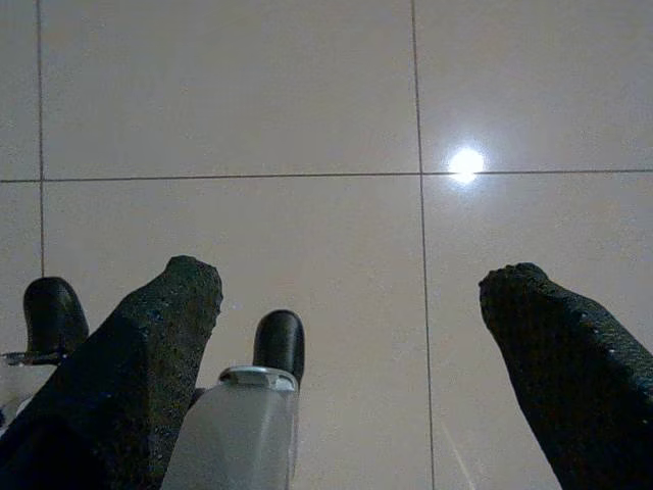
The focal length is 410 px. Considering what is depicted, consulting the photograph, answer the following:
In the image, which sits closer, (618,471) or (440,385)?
(618,471)

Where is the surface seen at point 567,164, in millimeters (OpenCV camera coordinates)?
(413, -128, 690)

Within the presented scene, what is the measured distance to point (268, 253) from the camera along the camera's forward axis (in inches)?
24.77

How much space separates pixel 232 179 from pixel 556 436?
0.60 meters

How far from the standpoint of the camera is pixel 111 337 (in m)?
0.06

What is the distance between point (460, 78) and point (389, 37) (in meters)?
0.14

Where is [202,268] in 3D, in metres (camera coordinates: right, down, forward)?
(-0.028, 0.006, 0.093)

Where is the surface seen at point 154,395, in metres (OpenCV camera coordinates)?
(-0.028, 0.026, 0.067)

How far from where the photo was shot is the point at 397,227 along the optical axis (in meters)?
0.66

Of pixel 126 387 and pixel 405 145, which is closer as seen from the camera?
pixel 126 387

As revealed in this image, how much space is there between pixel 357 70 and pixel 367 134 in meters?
0.11

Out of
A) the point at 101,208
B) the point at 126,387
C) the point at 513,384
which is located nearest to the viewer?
the point at 126,387

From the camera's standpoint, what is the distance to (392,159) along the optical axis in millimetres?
662

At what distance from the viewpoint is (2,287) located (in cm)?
58.0

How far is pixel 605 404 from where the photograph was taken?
0.06 metres

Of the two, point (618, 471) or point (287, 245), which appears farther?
point (287, 245)

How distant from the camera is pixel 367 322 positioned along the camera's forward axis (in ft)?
2.11

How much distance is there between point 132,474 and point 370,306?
0.59 m

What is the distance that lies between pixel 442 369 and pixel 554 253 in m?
0.27

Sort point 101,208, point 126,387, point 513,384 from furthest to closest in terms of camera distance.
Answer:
point 101,208 → point 513,384 → point 126,387

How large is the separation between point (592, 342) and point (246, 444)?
6.81 inches

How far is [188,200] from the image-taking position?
0.62 meters

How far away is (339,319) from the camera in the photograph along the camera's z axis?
0.64m
